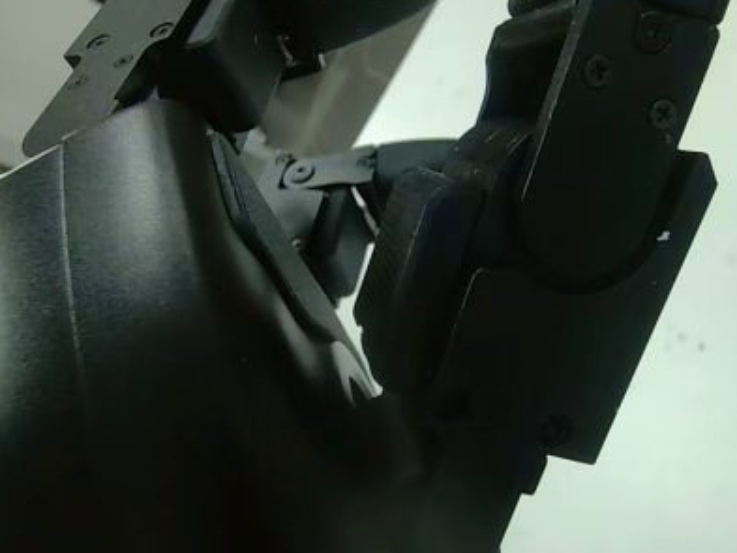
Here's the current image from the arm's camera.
### So how far away from us is point (726, 375) in this picture? Roughly is fine.
0.22 m

### farther from camera: point (608, 523) or point (53, 62)?
point (53, 62)

### Distance from point (608, 523) to point (724, 216)? Roughly is fine.
0.14 m

### Find the depth of point (17, 0). Roughly is fine.
3.18 m

### Is the gap between the camera and point (659, 413) smaller than 0.1 m? (Y/N)
N

### Give me the range from the camera to point (728, 184). Roughly is fine.
0.24 m

